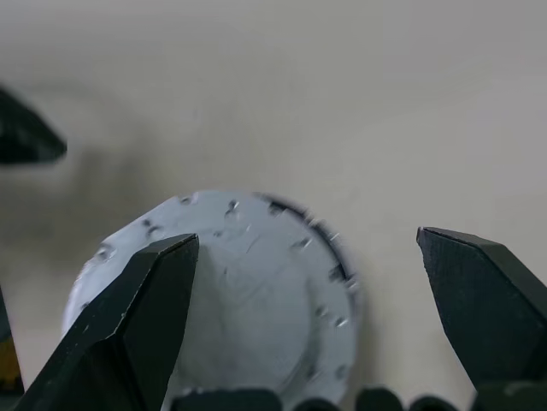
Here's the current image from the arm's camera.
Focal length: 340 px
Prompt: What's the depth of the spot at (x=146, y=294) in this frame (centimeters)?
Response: 6.6 cm

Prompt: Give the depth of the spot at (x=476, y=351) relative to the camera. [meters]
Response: 0.073 m

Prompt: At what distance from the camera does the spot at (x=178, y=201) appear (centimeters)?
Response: 12.0 cm

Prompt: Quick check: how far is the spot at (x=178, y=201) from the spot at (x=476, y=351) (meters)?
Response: 0.096 m

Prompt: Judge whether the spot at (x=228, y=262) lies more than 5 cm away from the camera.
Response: Yes

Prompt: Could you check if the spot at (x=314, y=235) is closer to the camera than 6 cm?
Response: No

